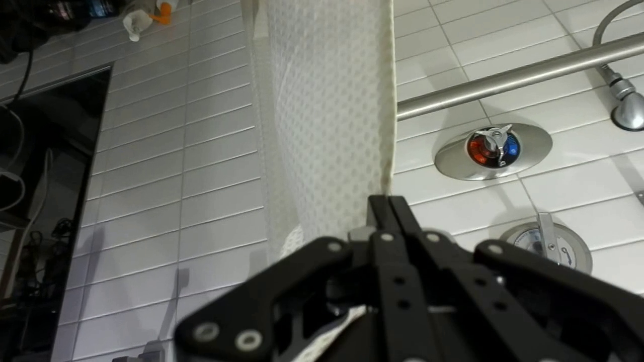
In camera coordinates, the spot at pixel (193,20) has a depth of 1197 mm.
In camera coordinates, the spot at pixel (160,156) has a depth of 919 mm.
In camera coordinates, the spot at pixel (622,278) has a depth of 550 mm.
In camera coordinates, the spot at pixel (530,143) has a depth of 683 mm.
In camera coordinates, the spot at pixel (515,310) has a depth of 86 mm.
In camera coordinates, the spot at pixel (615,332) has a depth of 92 mm.
